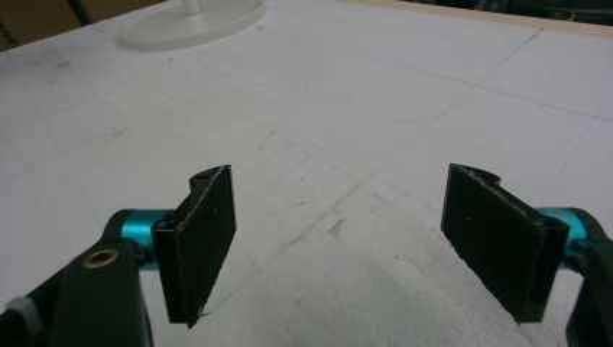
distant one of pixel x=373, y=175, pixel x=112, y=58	pixel x=112, y=58
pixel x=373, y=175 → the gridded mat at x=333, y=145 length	0.04m
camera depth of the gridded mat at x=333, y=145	0.20m
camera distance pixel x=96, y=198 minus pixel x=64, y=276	0.13m
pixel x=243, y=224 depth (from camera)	0.16m
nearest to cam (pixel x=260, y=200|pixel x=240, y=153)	pixel x=260, y=200
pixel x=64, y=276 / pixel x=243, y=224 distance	0.10m
